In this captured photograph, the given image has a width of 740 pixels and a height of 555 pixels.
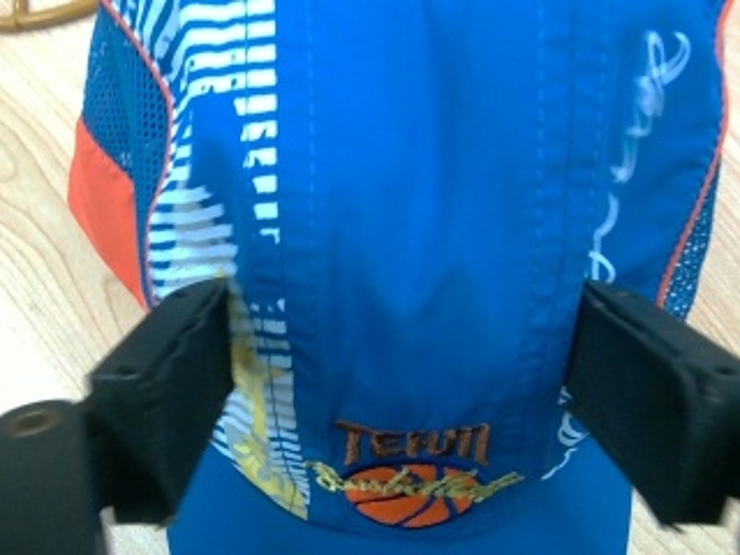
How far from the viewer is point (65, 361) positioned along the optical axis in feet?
0.552

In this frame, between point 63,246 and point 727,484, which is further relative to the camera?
point 63,246

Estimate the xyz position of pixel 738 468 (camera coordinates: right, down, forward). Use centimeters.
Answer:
(4.9, 2.5, 6.7)

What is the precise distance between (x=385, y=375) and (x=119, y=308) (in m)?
0.125

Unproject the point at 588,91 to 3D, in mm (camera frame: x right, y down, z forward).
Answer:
(35, -29, 80)

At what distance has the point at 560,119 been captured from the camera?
77 millimetres

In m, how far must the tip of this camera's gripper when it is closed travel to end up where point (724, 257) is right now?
0.148

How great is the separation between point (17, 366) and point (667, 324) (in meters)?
0.190

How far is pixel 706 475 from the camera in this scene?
6.8 cm

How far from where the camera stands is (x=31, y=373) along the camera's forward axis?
16.7cm

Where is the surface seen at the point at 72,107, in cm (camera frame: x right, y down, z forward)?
(-11.0, -6.3, 18.2)

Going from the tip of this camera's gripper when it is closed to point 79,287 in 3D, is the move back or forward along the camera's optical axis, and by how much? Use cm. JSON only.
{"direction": "forward", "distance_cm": 6.0}

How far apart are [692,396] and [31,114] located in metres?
0.218

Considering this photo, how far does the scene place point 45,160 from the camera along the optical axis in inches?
7.06

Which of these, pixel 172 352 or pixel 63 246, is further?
pixel 63 246

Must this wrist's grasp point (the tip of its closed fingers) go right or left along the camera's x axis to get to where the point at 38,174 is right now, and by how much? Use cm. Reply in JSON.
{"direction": "left", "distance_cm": 12.6}

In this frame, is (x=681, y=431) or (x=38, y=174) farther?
(x=38, y=174)

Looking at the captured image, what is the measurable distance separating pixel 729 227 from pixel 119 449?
214 mm

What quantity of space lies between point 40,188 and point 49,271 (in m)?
0.031

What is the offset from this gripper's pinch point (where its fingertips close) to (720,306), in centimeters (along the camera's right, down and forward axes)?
(12.2, 0.4, 7.3)

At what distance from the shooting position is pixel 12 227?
175 mm

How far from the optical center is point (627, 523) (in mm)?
164

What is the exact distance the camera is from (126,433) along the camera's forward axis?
6.4 centimetres

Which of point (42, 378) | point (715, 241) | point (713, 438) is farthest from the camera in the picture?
point (715, 241)

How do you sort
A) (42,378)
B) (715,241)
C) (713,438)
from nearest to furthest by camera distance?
(713,438)
(42,378)
(715,241)

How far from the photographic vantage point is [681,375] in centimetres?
6.7

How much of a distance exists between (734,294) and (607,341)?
0.143 metres
